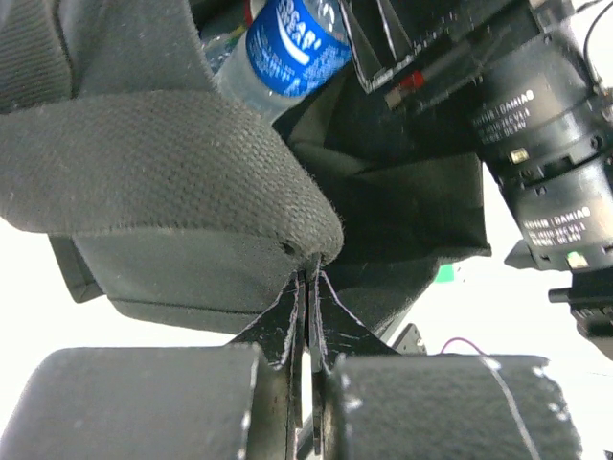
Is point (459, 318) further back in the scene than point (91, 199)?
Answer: Yes
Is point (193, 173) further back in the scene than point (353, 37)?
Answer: No
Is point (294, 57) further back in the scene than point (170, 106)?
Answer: Yes
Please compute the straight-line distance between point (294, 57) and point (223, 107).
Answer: About 15.1 cm.
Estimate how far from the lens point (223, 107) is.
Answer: The depth is 11.2 cm.
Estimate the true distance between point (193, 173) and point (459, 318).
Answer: Estimated: 76.6 cm.
